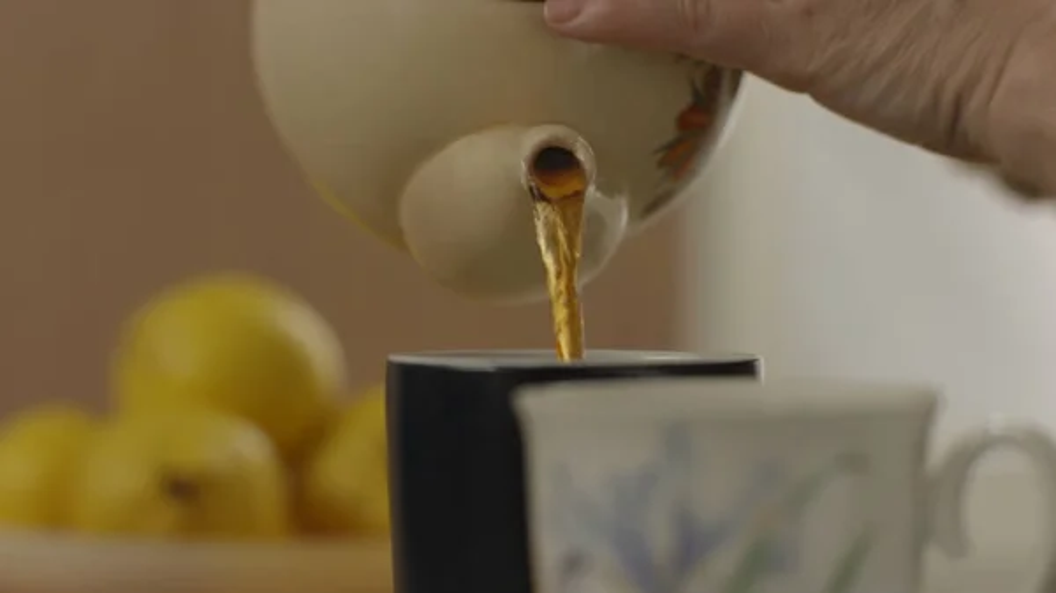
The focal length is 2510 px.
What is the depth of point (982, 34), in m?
0.701
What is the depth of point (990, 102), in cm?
70.6
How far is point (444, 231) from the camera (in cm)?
65.6
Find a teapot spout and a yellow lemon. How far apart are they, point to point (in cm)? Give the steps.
Teapot spout: at (498, 212), depth: about 64.1 cm
Yellow lemon: at (233, 356), depth: about 80.0 cm
Difference in the image plane: about 9.6 cm
Depth difference = 80.0 - 64.1 = 15.9 cm
Total distance = sqrt(difference in the image plane^2 + depth difference^2) = sqrt(9.6^2 + 15.9^2) = 18.6 cm
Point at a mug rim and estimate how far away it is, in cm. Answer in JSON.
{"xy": [722, 398], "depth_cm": 48.4}
